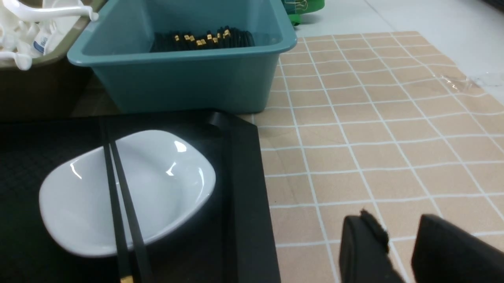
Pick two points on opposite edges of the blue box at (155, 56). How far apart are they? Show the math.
Physical span ≈ 20.9 cm
Edge pixels: (68, 56), (278, 56)
Apparent span = 278 - 68 = 210 px
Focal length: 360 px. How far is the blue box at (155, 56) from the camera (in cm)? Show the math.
Distance = focal length × physical span / apparent span = 360 × 20.9 / 210 = 35.8 cm
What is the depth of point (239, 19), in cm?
60.4
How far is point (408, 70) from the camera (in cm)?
51.6
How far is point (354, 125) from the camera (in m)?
0.414
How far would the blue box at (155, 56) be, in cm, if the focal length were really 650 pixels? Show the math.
Distance = focal length × physical span / apparent span = 650 × 20.9 / 210 = 64.7 cm
